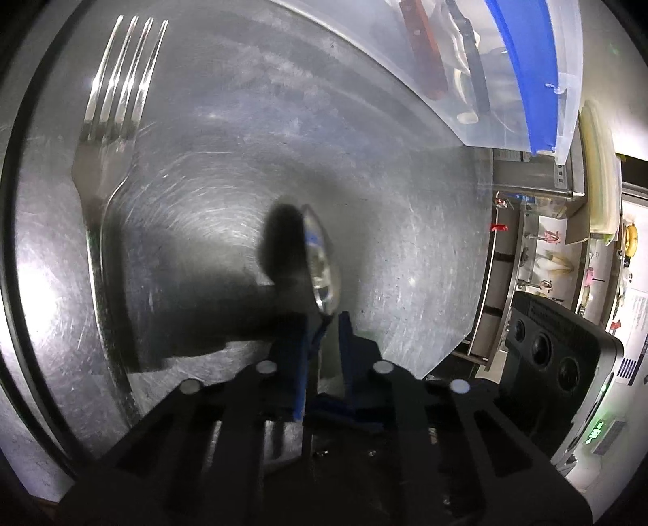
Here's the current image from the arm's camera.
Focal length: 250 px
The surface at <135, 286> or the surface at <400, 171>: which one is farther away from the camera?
the surface at <400, 171>

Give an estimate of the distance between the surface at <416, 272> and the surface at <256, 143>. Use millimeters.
174 mm

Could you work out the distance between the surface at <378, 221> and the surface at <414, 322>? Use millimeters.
122 mm

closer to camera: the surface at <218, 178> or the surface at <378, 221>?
the surface at <218, 178>

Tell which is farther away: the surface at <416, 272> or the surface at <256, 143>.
the surface at <416, 272>

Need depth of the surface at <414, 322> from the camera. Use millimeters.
234 mm

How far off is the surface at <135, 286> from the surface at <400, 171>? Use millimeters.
182 mm

